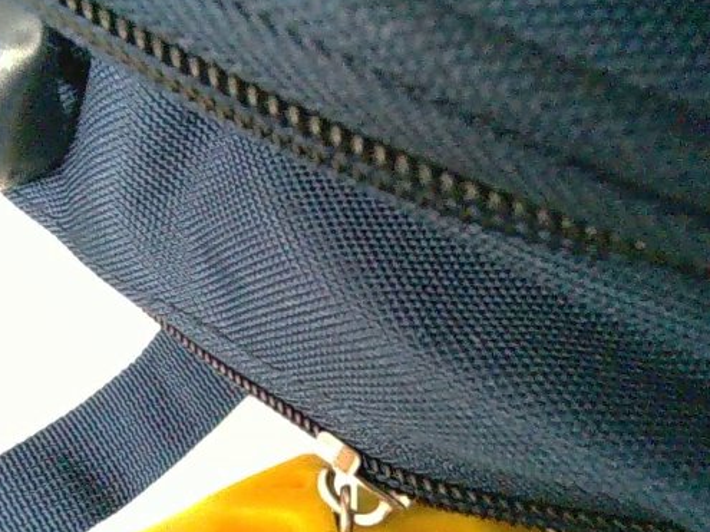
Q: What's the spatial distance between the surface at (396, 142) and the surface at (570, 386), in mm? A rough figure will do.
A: Roughly 33 mm in a straight line.
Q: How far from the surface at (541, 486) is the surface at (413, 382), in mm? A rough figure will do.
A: 20 mm or so.
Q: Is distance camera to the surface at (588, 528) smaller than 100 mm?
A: Yes.
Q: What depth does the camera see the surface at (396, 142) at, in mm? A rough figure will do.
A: Looks like 61 mm.
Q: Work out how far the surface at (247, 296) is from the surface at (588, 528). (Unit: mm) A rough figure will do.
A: Estimated: 52 mm.
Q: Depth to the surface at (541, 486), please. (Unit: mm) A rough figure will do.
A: Its depth is about 67 mm.
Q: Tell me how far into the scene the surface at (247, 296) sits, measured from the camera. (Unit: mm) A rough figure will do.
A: Estimated at 75 mm.
